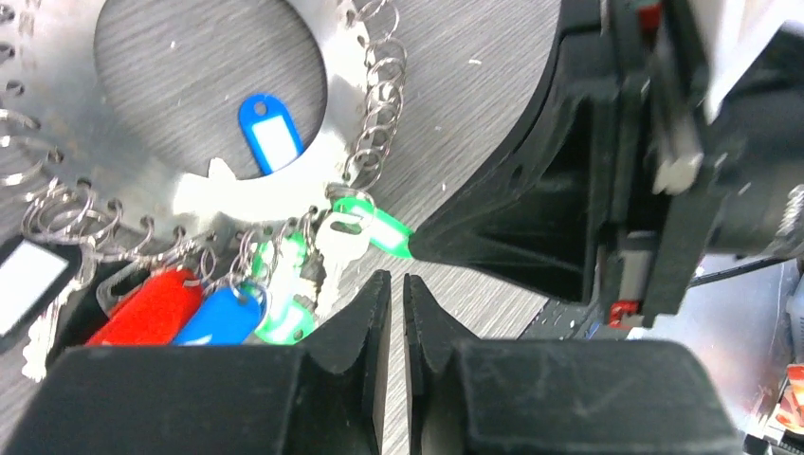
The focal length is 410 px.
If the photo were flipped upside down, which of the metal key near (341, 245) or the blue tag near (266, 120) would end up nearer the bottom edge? the blue tag
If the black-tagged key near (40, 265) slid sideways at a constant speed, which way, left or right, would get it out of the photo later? right
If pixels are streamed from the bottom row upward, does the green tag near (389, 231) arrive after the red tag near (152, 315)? yes
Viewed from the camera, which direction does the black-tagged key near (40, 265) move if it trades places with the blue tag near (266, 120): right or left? right
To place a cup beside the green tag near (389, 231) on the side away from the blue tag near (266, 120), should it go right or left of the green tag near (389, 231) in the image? right
